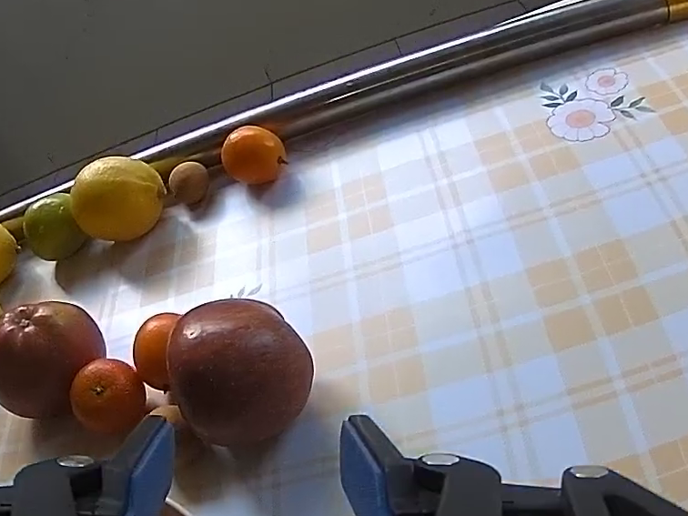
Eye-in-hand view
> Scanning this photo from bottom to top, which do you reach first, the small orange fruit at (146, 334) or the lemon at (116, 198)?
a) the lemon
b) the small orange fruit
b) the small orange fruit
> Suppose the lens faces south horizontally: is the small orange fruit at (146, 334) more to the west or east of the image centre?
a) east
b) west
a) east
